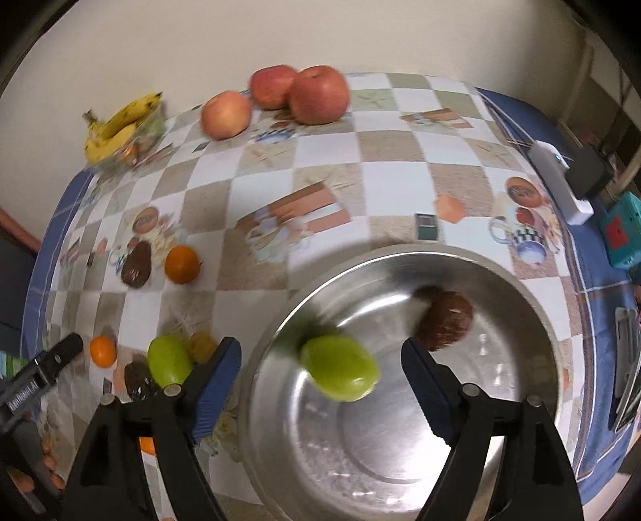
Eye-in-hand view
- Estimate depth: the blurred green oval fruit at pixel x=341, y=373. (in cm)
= 13.5
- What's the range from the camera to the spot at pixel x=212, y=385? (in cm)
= 7.7
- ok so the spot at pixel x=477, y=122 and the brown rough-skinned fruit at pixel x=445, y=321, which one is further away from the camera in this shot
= spot at pixel x=477, y=122
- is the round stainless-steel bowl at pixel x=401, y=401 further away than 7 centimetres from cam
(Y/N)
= Y
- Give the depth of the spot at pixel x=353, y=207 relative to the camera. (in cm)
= 20.6
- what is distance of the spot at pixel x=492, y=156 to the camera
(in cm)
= 20.3
